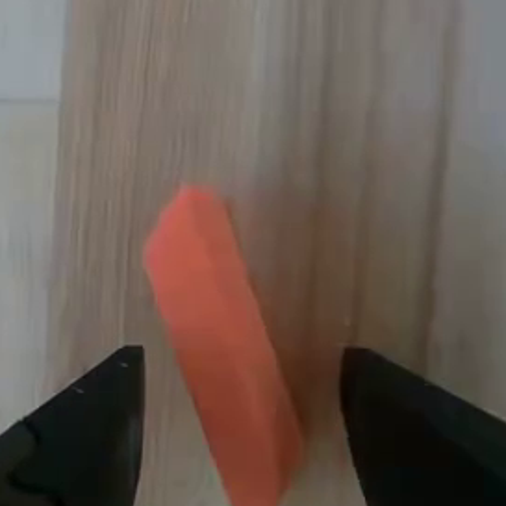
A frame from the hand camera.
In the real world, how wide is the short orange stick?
around 1.8 cm

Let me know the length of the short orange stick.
around 5.7 cm

